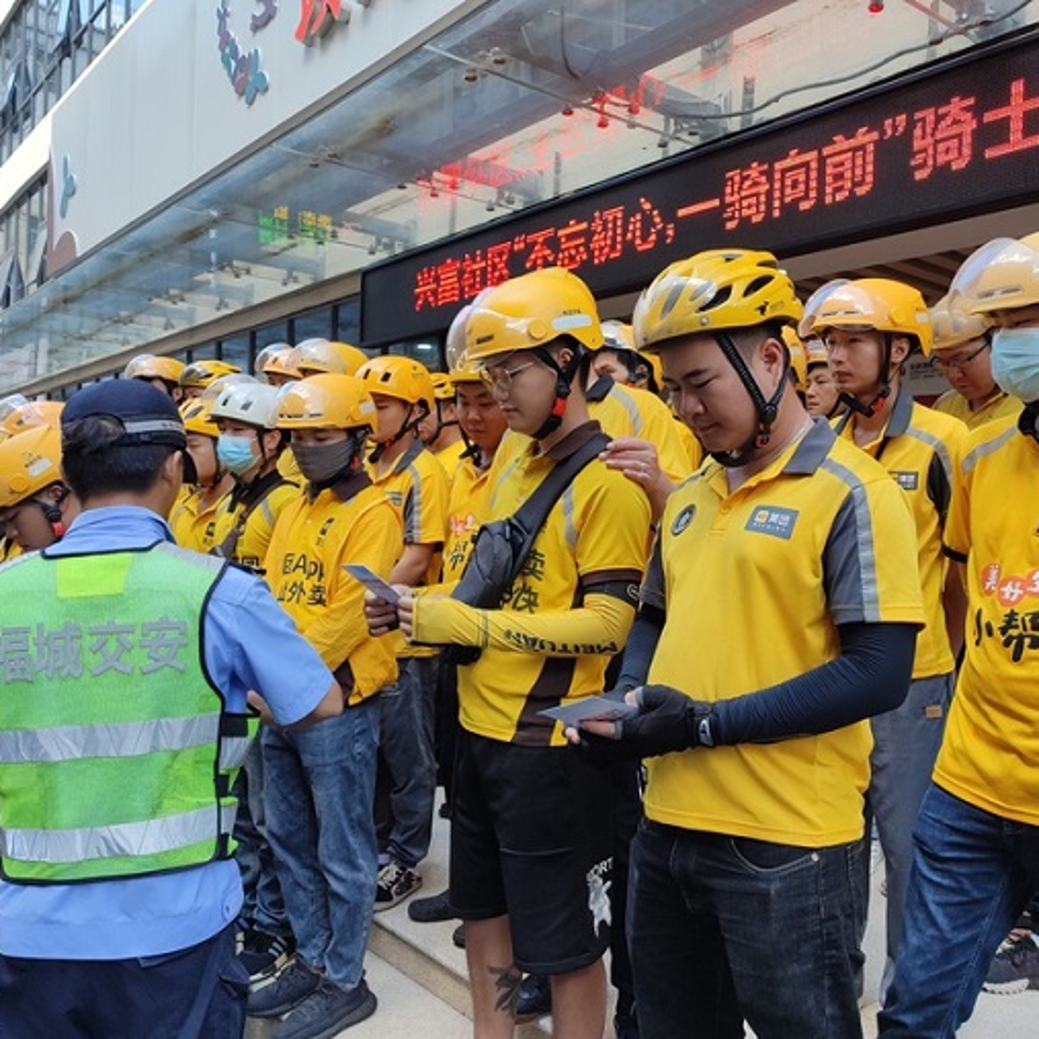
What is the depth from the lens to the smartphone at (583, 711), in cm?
146.0
